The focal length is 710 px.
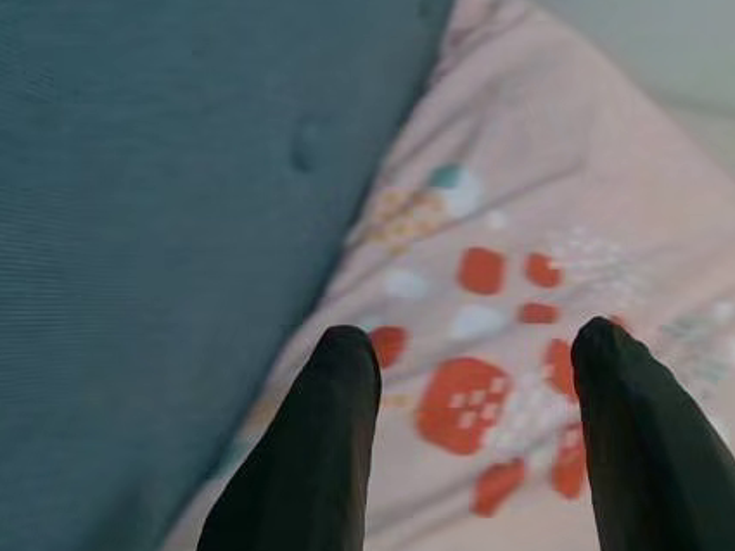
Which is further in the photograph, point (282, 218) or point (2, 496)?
point (282, 218)

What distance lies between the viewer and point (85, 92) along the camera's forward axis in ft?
0.57

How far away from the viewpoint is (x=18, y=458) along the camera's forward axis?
0.18m

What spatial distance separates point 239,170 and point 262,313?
7.2 centimetres

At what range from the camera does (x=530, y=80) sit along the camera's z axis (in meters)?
0.49

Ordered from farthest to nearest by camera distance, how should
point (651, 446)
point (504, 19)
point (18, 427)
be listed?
point (504, 19), point (18, 427), point (651, 446)

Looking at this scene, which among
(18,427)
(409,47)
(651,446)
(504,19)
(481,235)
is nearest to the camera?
(651,446)

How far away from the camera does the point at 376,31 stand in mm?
384

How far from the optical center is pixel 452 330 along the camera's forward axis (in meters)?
0.32

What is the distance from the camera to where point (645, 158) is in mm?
476

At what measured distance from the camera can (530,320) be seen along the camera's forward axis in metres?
0.33

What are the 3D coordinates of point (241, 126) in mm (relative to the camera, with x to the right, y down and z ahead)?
(-44, -53, 253)

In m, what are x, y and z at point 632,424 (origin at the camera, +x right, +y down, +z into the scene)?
(0.031, 0.017, 0.080)

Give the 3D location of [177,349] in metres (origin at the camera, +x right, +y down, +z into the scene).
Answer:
(-0.064, 0.025, 0.244)

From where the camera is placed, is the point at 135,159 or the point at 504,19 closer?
the point at 135,159

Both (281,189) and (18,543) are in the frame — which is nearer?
(18,543)

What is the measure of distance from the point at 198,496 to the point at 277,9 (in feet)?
0.60

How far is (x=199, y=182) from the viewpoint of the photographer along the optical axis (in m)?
0.23

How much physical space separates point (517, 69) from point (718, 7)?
50.7cm

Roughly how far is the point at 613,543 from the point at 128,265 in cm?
16.2

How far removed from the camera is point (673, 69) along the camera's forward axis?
2.927 ft

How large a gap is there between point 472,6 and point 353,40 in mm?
231

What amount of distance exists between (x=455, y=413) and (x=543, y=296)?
9.7 centimetres
